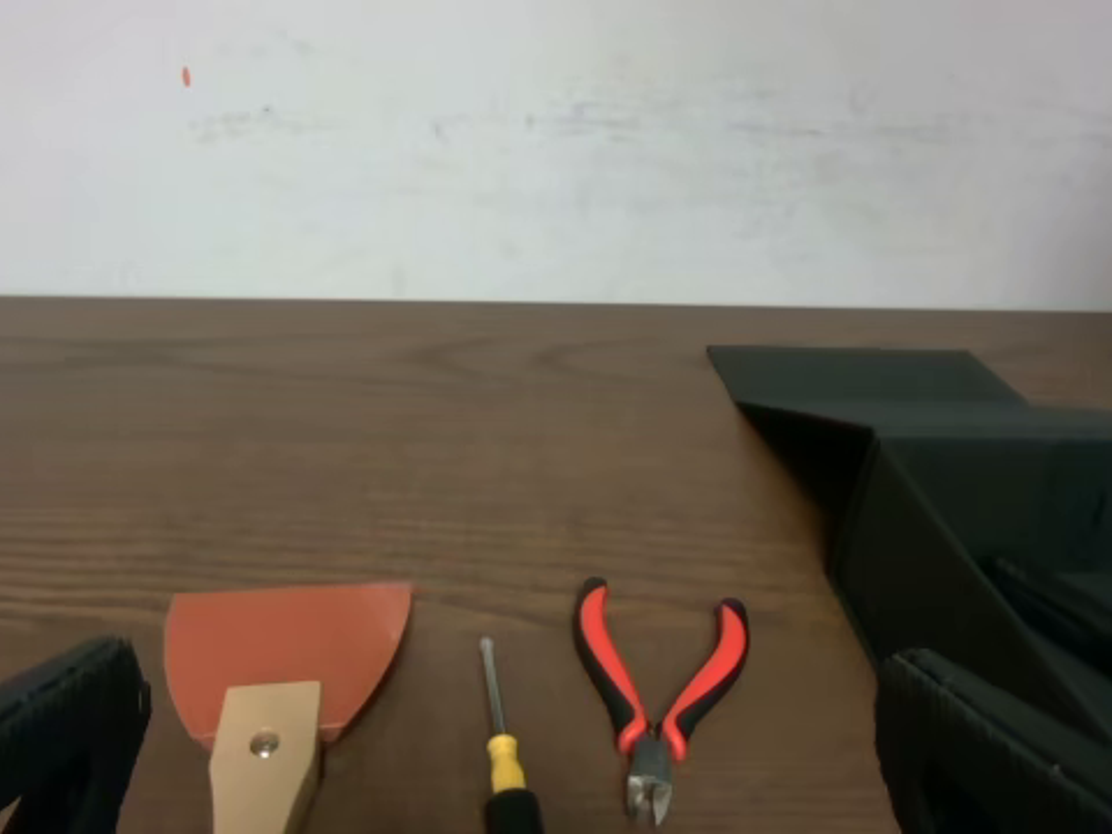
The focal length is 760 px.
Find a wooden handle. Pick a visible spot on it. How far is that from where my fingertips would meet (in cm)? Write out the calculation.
Where the fingertips would meet: at (508, 684), depth ≈ 9.5 cm
Wooden handle: at (265, 749), depth ≈ 25.8 cm
Ahead = object depth - fingertip depth = 25.8 - 9.5 = 16.3 cm
Right of the fingertips ≈ -8.6 cm
Down from the fingertips ≈ 8.0 cm
Total distance = √(ahead² + right² + down²) = √(16.3² + (-8.6)² + 8.0²) = 20.1 cm
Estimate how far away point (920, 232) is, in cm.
64.2
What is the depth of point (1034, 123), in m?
0.603
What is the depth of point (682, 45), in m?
0.578
